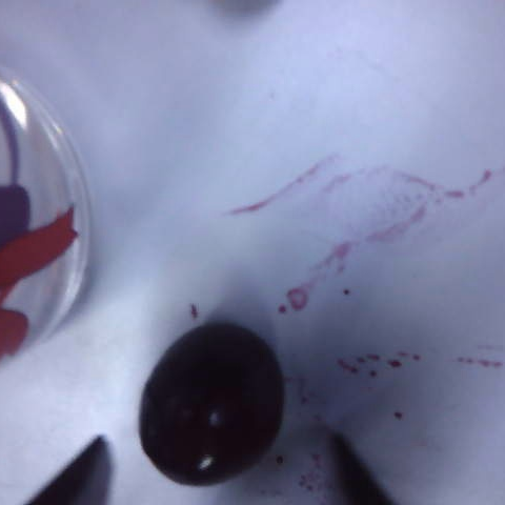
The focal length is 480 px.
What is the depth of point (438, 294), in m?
0.096
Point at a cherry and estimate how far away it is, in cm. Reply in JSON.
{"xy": [214, 402], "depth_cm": 8.5}
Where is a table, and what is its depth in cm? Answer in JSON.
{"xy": [364, 210], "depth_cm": 9.6}
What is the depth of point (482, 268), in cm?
9.4
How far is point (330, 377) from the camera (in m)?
0.102
